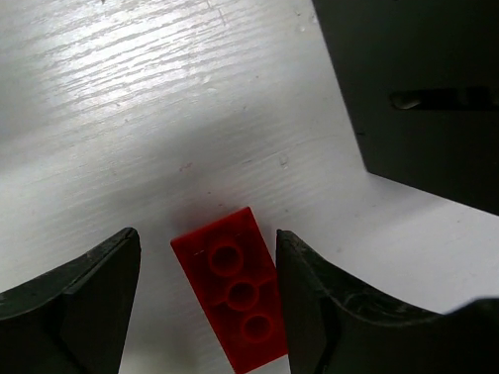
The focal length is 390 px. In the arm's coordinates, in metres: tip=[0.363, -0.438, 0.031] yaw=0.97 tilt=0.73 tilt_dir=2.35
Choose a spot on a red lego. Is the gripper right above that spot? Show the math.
Red lego: pixel (224, 257)
Where the gripper would land: (206, 238)
Error right in the image ≈ 0.006 m
Error up in the image ≈ -0.005 m
Image right, in the arm's axes = (cos(yaw), sin(yaw)) = (cos(0.97), sin(0.97)) = (0.565, 0.825)
Image up, in the arm's axes = (-sin(yaw), cos(yaw)) = (-0.825, 0.565)
Move = error right × image right + error up × image up = 0.006 × (0.565, 0.825) + (-0.005) × (-0.825, 0.565) = (0.008, 0.002) m
Target = tip + move = (0.363, -0.438) + (0.008, 0.002) = (0.371, -0.436) m
Length of the move = √(0.008² + 0.002²) = 0.008 m
Lined up (within 0.02 m)? 0.008 < 0.02, so yes
